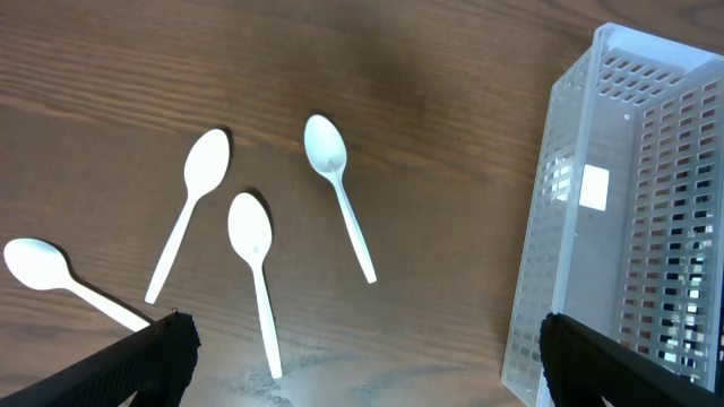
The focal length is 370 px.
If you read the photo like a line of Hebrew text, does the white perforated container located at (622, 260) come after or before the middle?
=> before
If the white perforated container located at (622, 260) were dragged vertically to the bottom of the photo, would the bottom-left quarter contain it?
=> no
